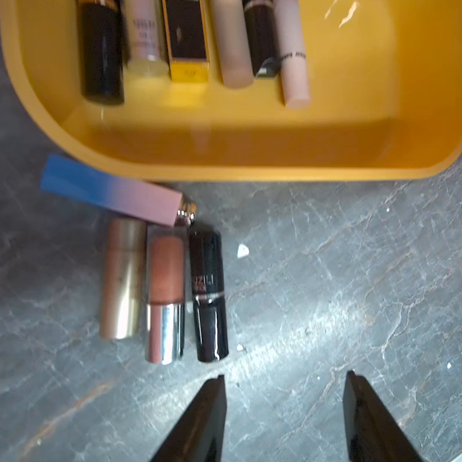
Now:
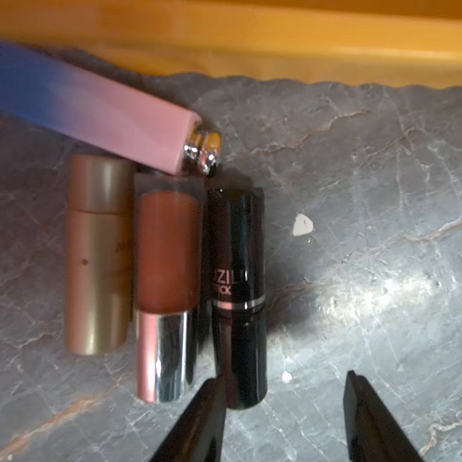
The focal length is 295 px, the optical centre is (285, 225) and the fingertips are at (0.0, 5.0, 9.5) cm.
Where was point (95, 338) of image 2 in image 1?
[123, 327]
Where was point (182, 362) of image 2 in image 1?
[178, 336]
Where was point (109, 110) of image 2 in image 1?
[138, 195]
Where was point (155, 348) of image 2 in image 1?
[163, 327]
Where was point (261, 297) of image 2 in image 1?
[222, 292]
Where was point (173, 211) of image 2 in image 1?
[172, 246]
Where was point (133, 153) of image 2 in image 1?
[150, 216]
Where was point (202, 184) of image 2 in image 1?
[185, 230]
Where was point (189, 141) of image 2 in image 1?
[180, 208]
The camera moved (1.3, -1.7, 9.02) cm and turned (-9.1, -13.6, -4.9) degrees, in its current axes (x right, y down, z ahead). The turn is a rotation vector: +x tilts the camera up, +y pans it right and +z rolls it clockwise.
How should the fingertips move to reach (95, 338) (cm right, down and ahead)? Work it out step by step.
Same point in image 1: (123, 327)
Lens distortion: small
Corrected for the turn = (123, 327) rotated by (9.1, 13.6, 4.9) degrees = (204, 260)
Parallax in x = 204 - 95 = 109 px
Pixels from centre = 204 - 285 = -81 px
Depth = (focal length * move right - pixels from centre * move ahead) / parallax = (295 * 1.3 - (-81) * 9.02) / 109 = (383.5 - (-730.62)) / 109 = 1114.12 / 109 = 10.2 cm
Right of the camera: about -6.5 cm
Down from the camera: about 3.7 cm
Offset = (right, down, depth) - fingertips = (-6.5, 3.7, 10.2) - (0.0, 5.0, 9.5) = (-6.5, -1.3, 0.7) cm
If I closed now, would that point be between the fingertips? no
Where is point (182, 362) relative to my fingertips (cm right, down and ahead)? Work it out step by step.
Same point in image 1: (178, 336)
Lens distortion: small
Corrected for the turn = (178, 336) rotated by (9.1, 13.6, 4.9) degrees = (249, 275)
Parallax in y = 275 - 362 = -87 px
Pixels from centre = 275 - 225 = 50 px
Depth = (focal length * move down - pixels from centre * move ahead) / parallax = (295 * (-1.7) - 50 * 9.02) / (-87) = (-501.5 - 451) / (-87) = -952.5 / (-87) = 10.9 cm
Right of the camera: about -3.8 cm
Down from the camera: about 4.8 cm
Offset = (right, down, depth) - fingertips = (-3.8, 4.8, 10.9) - (0.0, 5.0, 9.5) = (-3.8, -0.2, 1.4) cm
If I closed now, would that point be between the fingertips? maybe
